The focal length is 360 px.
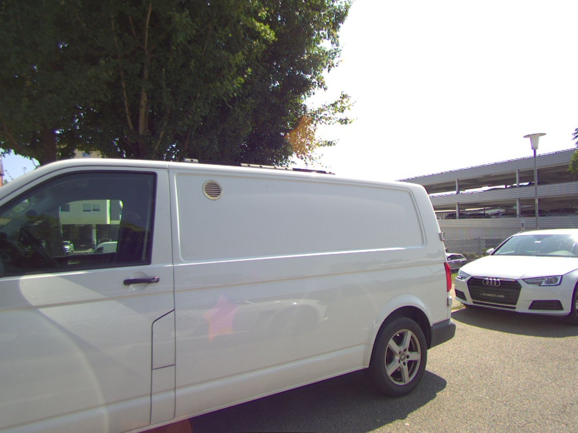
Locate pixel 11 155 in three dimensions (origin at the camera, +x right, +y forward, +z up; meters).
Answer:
(-4.09, 5.13, 0.87)

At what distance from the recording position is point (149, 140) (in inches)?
253

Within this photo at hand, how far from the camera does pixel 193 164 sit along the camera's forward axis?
6106 millimetres

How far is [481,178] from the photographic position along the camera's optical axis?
4816 cm

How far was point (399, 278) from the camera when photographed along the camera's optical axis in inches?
131

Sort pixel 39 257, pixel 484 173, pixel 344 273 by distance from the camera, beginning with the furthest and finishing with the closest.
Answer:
pixel 484 173, pixel 344 273, pixel 39 257

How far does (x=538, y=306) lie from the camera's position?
17.8 ft

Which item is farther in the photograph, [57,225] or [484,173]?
[484,173]

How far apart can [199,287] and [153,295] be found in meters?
0.30

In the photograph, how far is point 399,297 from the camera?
326cm

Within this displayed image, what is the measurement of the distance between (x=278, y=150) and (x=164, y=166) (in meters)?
2.55

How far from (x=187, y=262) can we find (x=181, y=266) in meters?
0.06

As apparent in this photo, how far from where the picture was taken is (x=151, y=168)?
18.7 ft

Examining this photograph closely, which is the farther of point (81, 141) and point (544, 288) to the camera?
point (81, 141)

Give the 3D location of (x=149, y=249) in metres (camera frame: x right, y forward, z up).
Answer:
(-0.88, 2.23, -0.20)

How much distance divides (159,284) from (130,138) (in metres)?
4.43

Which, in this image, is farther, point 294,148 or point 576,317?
point 294,148

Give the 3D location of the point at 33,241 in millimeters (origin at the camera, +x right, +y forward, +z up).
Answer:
(-1416, 1931, -133)

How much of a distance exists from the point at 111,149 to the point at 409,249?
4.94 metres

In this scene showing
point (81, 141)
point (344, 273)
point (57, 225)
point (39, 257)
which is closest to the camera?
point (39, 257)

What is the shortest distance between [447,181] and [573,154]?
19.8m

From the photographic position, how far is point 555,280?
5520mm

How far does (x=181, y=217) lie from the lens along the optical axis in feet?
7.91
